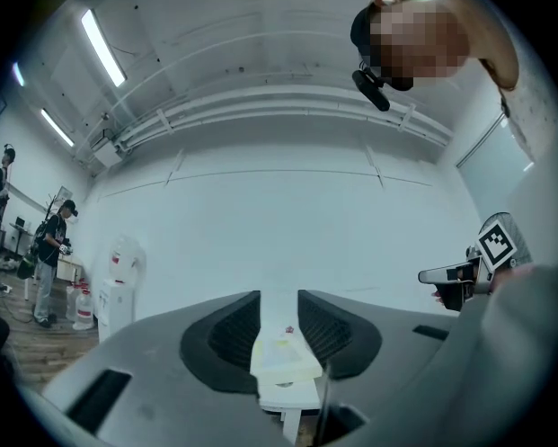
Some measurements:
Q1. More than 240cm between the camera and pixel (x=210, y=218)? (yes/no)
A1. No

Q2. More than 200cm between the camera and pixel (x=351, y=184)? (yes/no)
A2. No

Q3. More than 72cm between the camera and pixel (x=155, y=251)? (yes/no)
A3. Yes

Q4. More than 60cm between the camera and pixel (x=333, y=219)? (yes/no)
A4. Yes

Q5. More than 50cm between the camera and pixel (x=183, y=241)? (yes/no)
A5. Yes

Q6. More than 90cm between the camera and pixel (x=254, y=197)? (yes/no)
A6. Yes

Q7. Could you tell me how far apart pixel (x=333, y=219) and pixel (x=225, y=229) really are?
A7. 89.7cm

